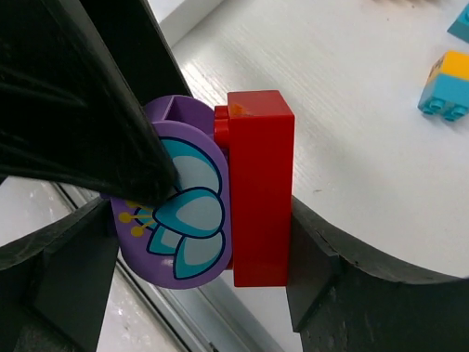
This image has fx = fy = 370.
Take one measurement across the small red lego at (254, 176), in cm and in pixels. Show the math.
Real span ≈ 6.9 cm
Edge pixels: (254, 92), (254, 286)
Apparent span = 286 - 92 = 194 px
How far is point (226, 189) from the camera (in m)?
0.115
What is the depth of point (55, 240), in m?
0.092
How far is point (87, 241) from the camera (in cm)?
10.6
